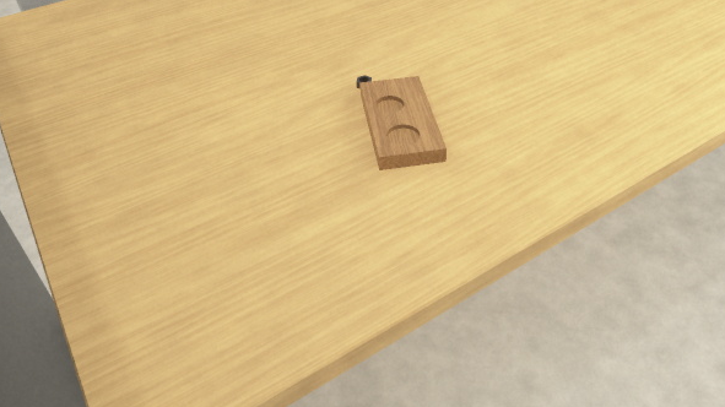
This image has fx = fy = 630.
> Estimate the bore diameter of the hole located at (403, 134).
39 millimetres
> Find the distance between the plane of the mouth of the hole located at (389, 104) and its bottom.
6 millimetres
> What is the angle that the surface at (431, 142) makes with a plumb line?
90 deg
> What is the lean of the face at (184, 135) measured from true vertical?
90 deg
